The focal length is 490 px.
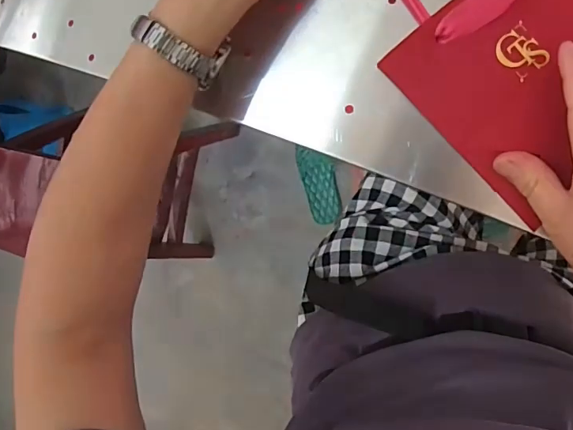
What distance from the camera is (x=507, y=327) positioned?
0.315 m

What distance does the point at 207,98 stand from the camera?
1.055ft

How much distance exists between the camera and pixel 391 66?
0.881 ft

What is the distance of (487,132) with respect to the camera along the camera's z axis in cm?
26.4
